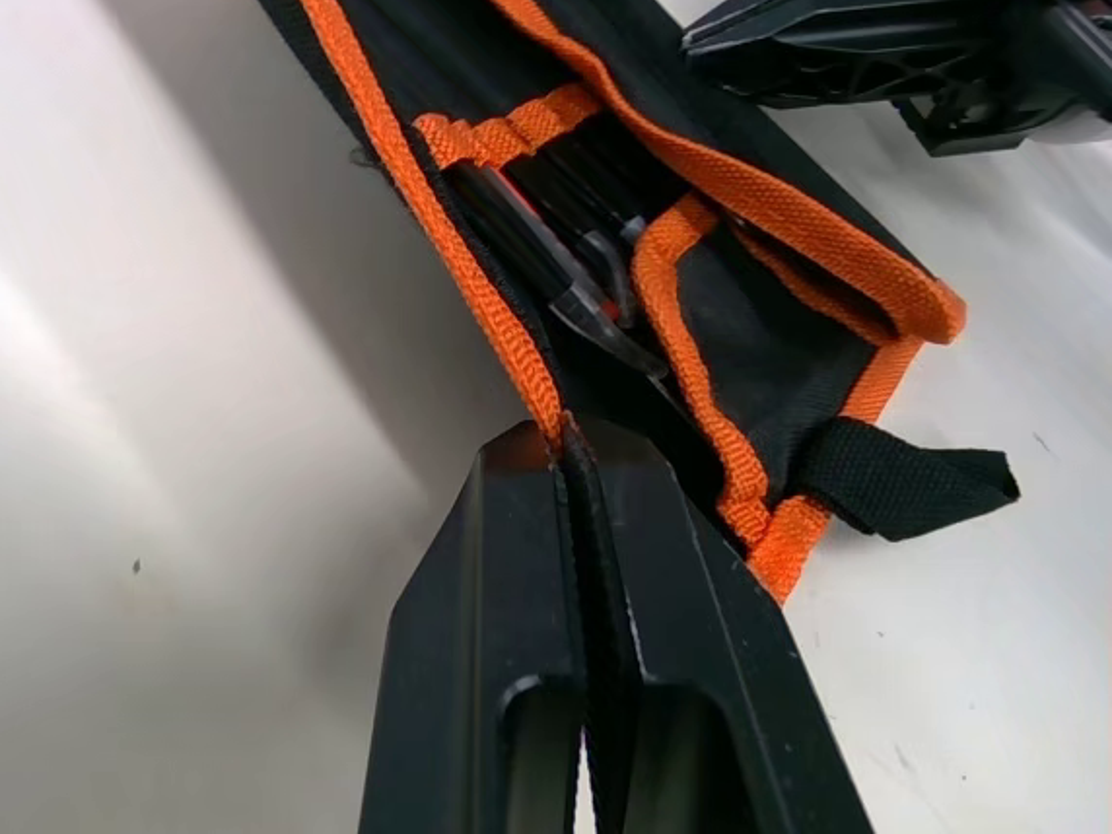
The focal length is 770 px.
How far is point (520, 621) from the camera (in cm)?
6.1
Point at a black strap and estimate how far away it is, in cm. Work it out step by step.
Position in the image: (893, 488)
Endpoints: (893, 538), (915, 446)
Size in pixels = sqrt((915 - 893)^2 + (538 - 446)^2) = 95 px
True size ≈ 1.7 cm
Depth = focal length * true size / size in pixels = 770 * 1.7 / 95 = 13.8 cm
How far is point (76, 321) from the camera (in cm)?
11.7
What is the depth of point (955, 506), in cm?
13.8
